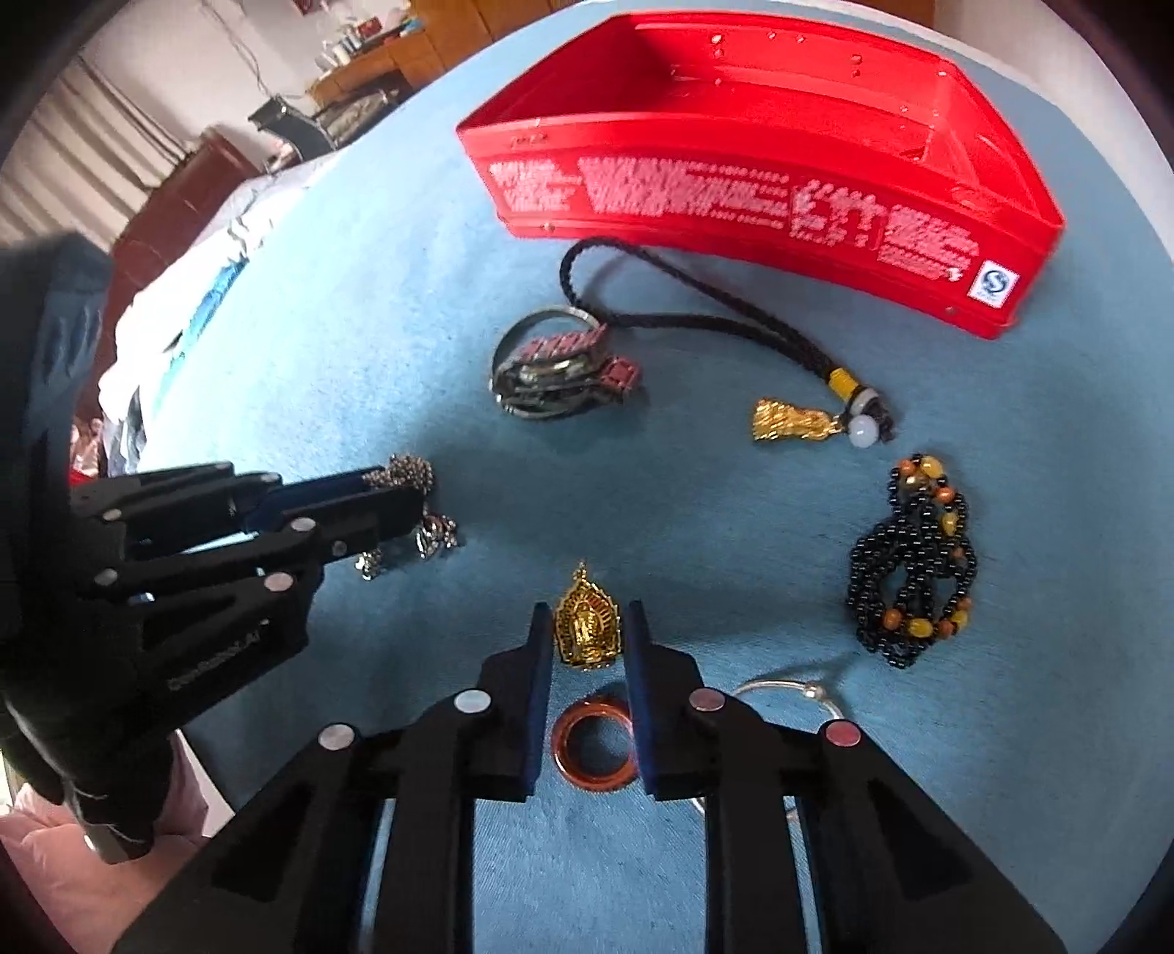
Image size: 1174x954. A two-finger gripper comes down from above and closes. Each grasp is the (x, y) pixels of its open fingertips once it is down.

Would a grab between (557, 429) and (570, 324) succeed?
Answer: Yes

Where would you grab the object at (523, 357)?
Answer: [[554, 427], [580, 323]]

